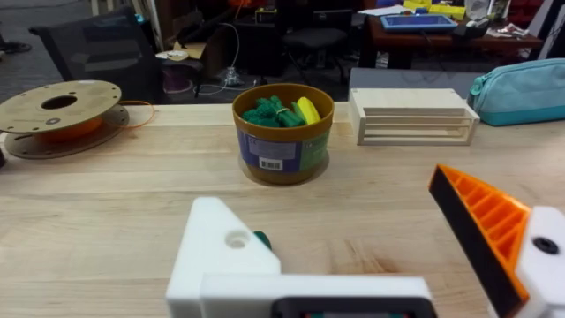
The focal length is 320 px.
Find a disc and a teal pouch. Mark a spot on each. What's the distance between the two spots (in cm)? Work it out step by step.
Disc: pixel (56, 106), depth: about 56.9 cm
Teal pouch: pixel (516, 95), depth: about 55.7 cm
Difference across the image: about 80.7 cm
Depth difference = 56.9 - 55.7 = 1.2 cm
Straight-line distance = sqrt(difference across the image^2 + depth difference^2) = sqrt(80.7^2 + 1.2^2) = 80.7 cm
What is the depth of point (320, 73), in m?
3.045
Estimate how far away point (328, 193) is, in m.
0.436
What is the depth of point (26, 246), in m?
0.372
